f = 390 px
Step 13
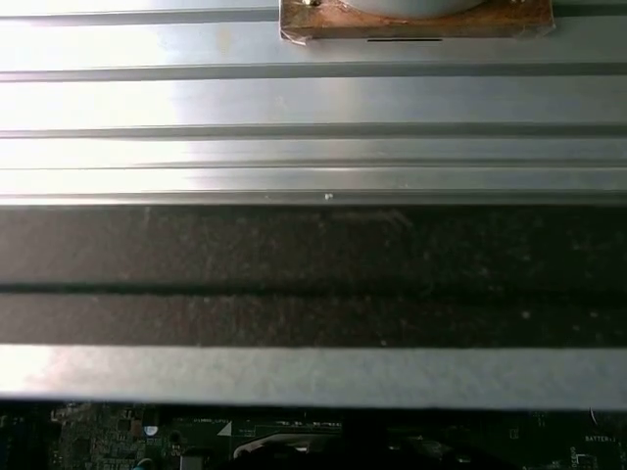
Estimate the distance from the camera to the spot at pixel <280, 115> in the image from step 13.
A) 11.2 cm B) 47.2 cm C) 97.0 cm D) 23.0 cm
D) 23.0 cm
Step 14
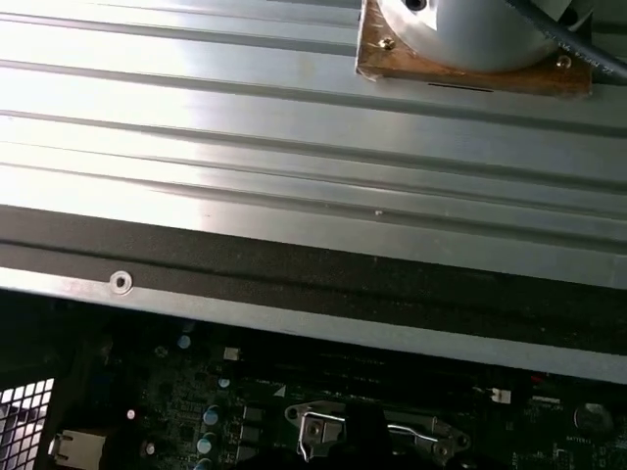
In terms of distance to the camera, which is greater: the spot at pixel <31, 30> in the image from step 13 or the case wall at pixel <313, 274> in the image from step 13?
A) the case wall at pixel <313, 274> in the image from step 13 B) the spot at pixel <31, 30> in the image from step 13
B) the spot at pixel <31, 30> in the image from step 13
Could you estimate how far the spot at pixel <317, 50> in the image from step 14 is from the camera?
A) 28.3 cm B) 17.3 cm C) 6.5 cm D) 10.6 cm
A) 28.3 cm
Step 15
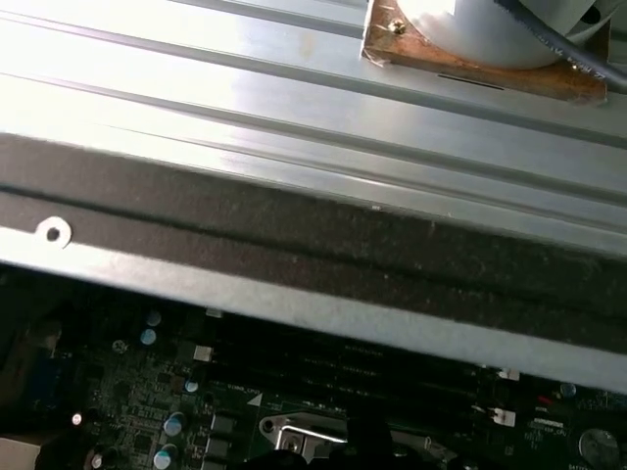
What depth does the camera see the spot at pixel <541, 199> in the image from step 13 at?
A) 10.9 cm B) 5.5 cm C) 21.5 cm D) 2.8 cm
C) 21.5 cm
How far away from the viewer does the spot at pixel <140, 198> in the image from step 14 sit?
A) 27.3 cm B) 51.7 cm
A) 27.3 cm
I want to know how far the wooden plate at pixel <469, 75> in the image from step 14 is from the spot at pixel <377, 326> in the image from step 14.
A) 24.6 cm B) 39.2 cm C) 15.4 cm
A) 24.6 cm
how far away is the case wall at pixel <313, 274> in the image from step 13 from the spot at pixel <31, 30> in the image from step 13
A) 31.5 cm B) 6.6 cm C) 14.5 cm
A) 31.5 cm
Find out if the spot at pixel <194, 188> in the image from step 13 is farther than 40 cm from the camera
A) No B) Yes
A) No
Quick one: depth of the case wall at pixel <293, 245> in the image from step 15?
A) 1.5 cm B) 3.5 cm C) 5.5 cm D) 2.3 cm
C) 5.5 cm
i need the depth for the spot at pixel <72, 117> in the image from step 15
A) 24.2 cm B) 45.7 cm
A) 24.2 cm
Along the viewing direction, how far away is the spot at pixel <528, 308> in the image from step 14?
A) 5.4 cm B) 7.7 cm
B) 7.7 cm
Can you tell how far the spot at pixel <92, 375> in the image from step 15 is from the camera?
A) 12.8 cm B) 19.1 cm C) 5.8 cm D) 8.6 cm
B) 19.1 cm
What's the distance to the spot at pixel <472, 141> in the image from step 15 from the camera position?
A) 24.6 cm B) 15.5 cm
A) 24.6 cm
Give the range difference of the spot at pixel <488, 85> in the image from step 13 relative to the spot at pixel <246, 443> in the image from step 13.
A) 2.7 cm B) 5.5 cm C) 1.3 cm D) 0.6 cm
B) 5.5 cm
